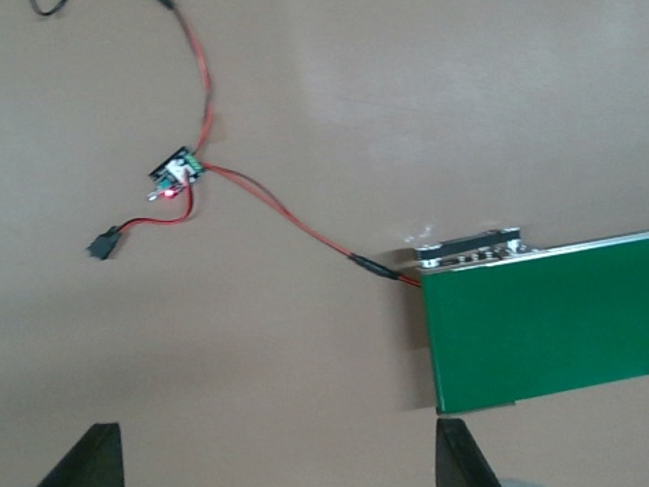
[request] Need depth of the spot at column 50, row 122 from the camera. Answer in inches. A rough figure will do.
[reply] 22 inches
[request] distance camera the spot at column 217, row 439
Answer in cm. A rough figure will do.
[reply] 61 centimeters
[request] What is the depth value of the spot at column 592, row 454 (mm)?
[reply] 653 millimeters
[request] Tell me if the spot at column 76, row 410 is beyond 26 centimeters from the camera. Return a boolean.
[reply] True
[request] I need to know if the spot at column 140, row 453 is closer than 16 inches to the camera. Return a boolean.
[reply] False
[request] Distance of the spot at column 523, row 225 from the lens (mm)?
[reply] 611 millimeters
